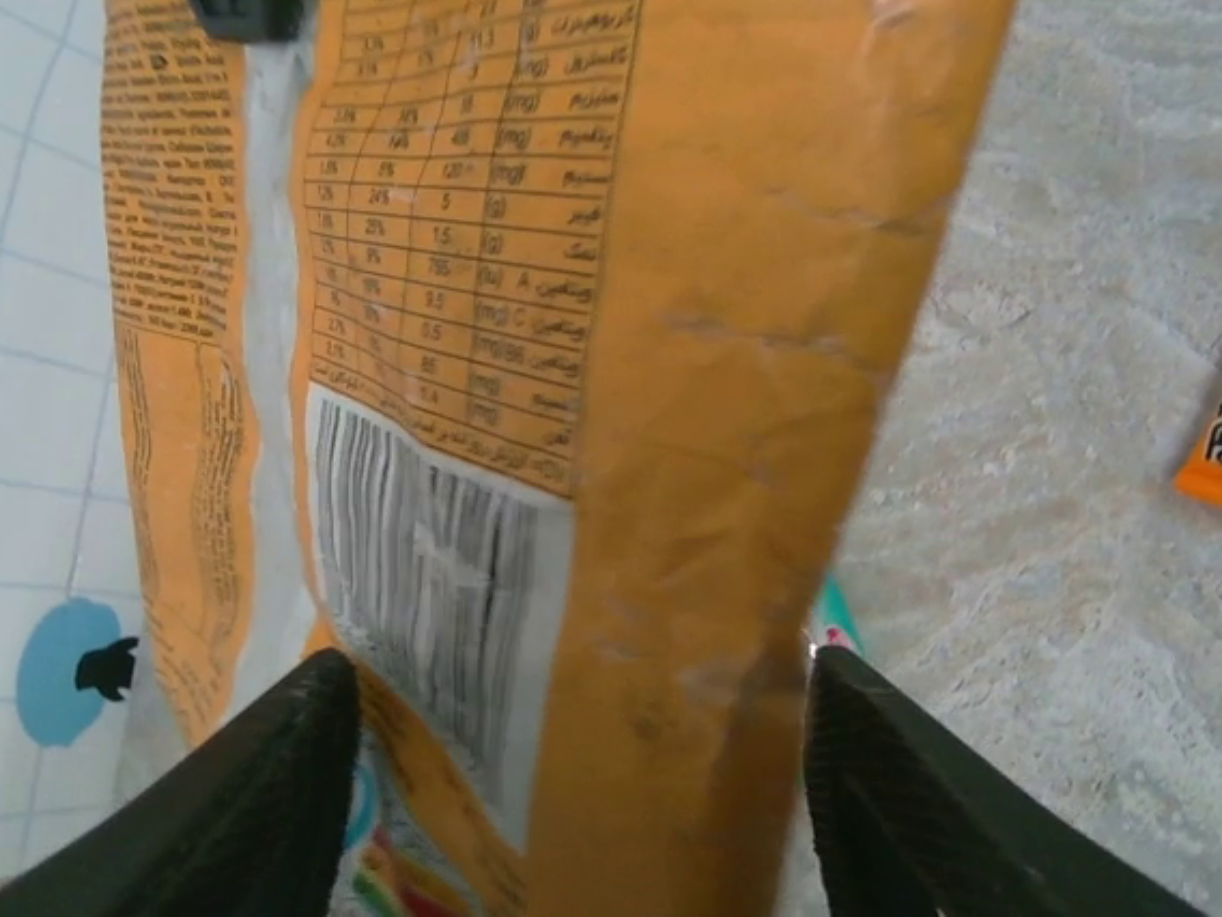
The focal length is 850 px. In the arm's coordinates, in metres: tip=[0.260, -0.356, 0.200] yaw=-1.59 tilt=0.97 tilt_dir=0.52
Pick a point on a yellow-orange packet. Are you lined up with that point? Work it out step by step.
Yellow-orange packet: pixel (1220, 470)
Spot straight below the gripper: (980, 675)
Gap right in the picture: about 0.066 m
Gap up in the picture: about 0.049 m
Picture right, in the arm's axes = (cos(yaw), sin(yaw)) = (cos(-1.59), sin(-1.59)) = (-0.019, -1.000)
Picture up, in the arm's axes = (-sin(yaw), cos(yaw)) = (1.000, -0.019)
Move = gap right * picture right + gap up * picture up = 0.066 * (-0.019, -1.000) + 0.049 * (1.000, -0.019) = (0.048, -0.067) m
Goal = tip + move = (0.260, -0.356) + (0.048, -0.067) = (0.308, -0.423) m
Length of the move = sqrt(0.048^2 + (-0.067)^2) = 0.082 m
Lined up (within 0.02 m)? 0.082 >= 0.02, so no
